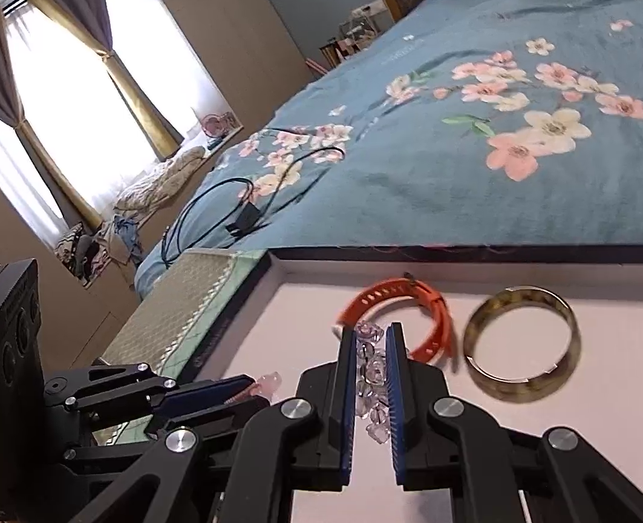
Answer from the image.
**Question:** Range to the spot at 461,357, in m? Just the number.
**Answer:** 0.183

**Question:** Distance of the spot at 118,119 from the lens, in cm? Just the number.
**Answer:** 212.4

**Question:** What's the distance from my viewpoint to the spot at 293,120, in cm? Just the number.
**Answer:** 108.9

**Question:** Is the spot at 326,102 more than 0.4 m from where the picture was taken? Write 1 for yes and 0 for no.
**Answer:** 1

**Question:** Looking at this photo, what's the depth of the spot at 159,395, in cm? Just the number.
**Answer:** 18.4

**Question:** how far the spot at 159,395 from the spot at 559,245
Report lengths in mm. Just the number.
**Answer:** 228

